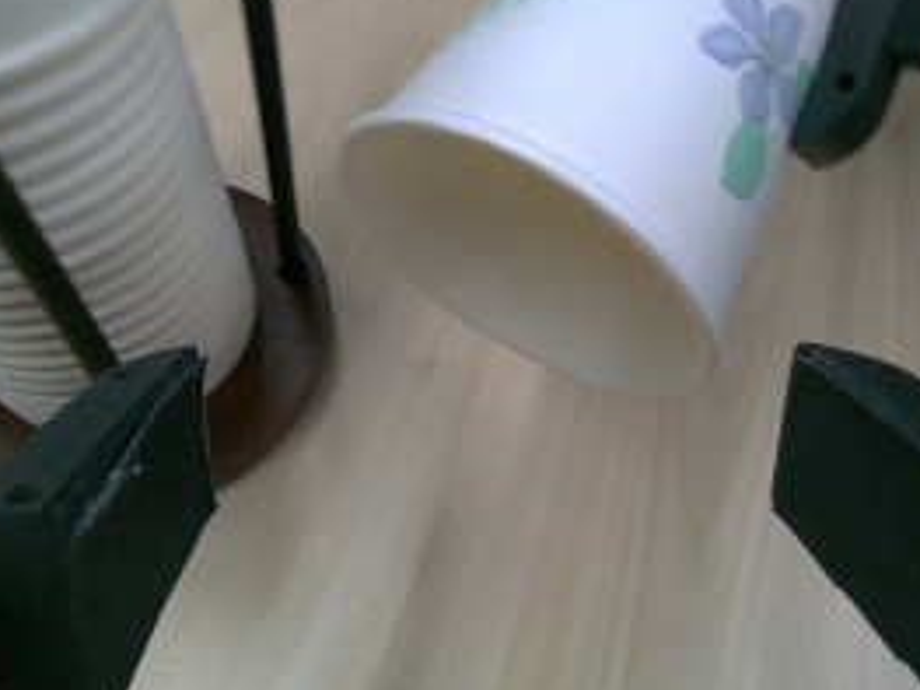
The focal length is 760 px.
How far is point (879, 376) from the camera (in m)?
0.077
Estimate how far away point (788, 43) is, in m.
0.116
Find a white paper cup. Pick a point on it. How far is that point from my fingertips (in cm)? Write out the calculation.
Where the fingertips would meet: at (485, 390), depth ≈ 11.4 cm
White paper cup: at (561, 169), depth ≈ 9.5 cm
Ahead = object depth - fingertip depth = 9.5 - 11.4 = -1.9 cm
Right of the fingertips ≈ 0.8 cm
Down from the fingertips ≈ -2.9 cm
Total distance = sqrt(ahead^2 + right^2 + down^2) = sqrt((-1.9)^2 + 0.8^2 + (-2.9)^2) = 3.6 cm
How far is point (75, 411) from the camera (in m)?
0.079
